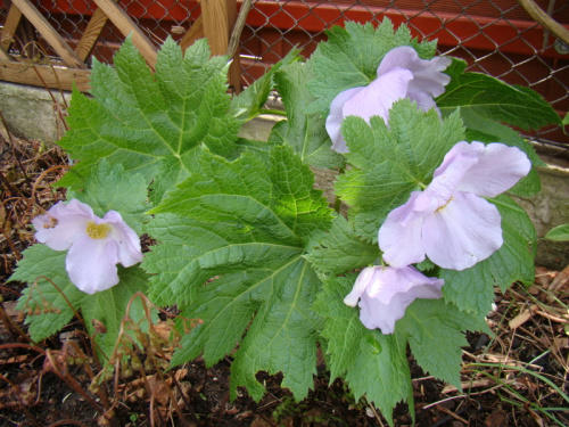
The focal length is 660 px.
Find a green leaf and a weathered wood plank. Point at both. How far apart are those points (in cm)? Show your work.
Green leaf: at (242, 263), depth ≈ 53.5 cm
Weathered wood plank: at (91, 34), depth ≈ 114.8 cm
Difference across the image ≈ 46.5 cm
Depth difference = 114.8 - 53.5 = 61.3 cm
Distance = √(difference across the image² + depth difference²) = √(46.5² + 61.3²) = 76.9 cm
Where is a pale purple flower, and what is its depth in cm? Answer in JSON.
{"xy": [454, 208], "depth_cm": 45.4}
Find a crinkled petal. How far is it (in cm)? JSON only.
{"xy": [491, 167], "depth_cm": 44.6}
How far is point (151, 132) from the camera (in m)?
0.587
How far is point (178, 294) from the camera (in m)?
0.493
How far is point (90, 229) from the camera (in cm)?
55.8
